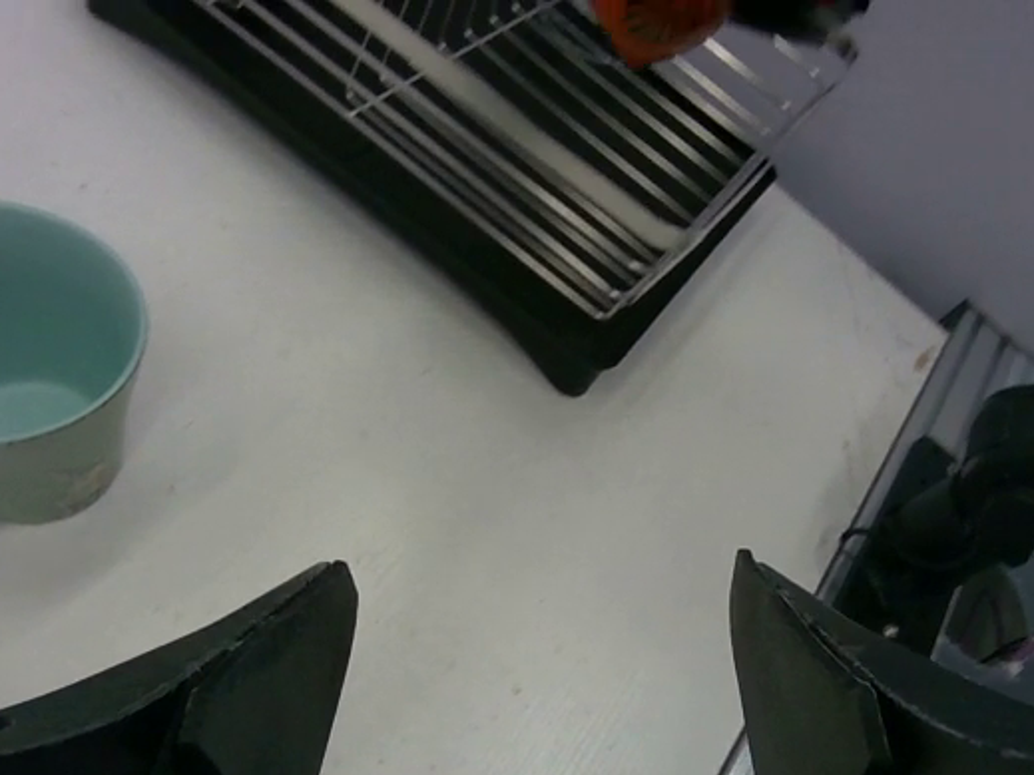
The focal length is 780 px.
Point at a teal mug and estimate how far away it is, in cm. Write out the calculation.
Position in the image: (34, 307)
Endpoints: (36, 212), (36, 522)
Size in the image = 522 - 212 = 310 px
Actual size: about 13.1 cm
Distance from the camera = focal length * actual size / size in the image = 780 * 13.1 / 310 = 33.0 cm
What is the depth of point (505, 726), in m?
0.39
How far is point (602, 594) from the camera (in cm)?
44.1
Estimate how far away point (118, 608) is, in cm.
34.4
